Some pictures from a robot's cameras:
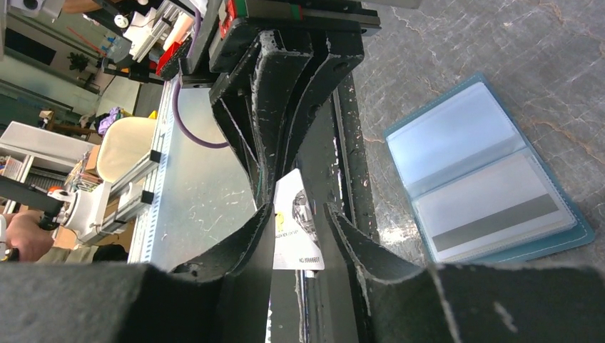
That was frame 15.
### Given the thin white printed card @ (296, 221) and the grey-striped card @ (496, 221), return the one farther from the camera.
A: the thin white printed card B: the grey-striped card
B

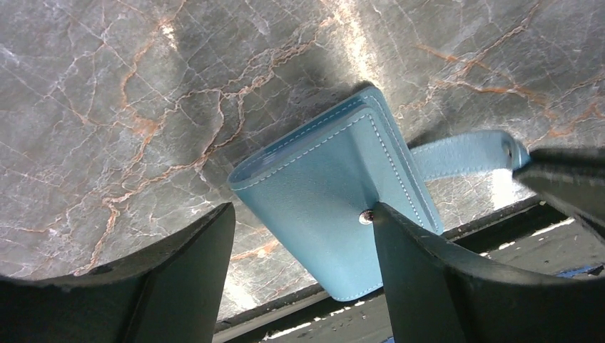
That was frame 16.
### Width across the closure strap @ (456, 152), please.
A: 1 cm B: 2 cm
B

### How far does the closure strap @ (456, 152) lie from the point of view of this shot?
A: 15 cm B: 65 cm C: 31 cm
A

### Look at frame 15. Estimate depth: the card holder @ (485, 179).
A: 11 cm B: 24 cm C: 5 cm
B

